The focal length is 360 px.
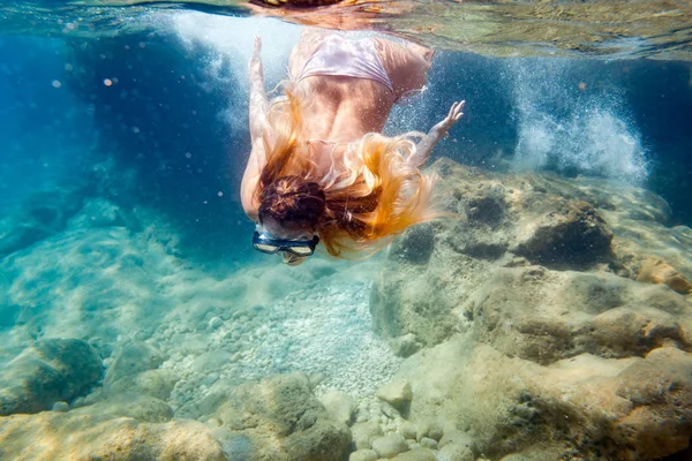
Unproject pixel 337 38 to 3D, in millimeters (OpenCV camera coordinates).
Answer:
(-107, -2373, 4445)

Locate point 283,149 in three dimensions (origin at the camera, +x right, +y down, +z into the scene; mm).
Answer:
(-433, -561, 2480)

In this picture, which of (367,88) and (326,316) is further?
(326,316)

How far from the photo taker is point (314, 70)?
406 cm

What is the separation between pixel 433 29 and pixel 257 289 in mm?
8605

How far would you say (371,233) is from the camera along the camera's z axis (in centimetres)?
248

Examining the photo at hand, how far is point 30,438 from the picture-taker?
3598mm

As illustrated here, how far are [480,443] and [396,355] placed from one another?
2685mm

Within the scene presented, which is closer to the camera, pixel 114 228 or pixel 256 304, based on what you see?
pixel 256 304

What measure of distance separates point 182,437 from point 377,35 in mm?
10852

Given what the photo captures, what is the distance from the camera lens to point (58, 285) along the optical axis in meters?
12.2

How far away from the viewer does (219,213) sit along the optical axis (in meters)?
14.6

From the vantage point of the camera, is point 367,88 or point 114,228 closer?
point 367,88

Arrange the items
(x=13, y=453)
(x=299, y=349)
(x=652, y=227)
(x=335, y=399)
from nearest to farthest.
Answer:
(x=13, y=453)
(x=335, y=399)
(x=299, y=349)
(x=652, y=227)

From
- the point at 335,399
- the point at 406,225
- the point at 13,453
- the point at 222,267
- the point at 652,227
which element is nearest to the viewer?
the point at 406,225

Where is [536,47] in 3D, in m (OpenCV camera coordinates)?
(6.29, -6.02, 11.85)

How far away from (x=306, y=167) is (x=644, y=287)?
4717 millimetres

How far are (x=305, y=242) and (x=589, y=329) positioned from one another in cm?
328

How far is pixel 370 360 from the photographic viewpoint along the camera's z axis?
639 cm

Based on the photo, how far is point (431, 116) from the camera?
16688mm

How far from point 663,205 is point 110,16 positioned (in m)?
19.9

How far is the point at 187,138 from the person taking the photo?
643 inches

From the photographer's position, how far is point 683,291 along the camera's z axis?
5039 mm
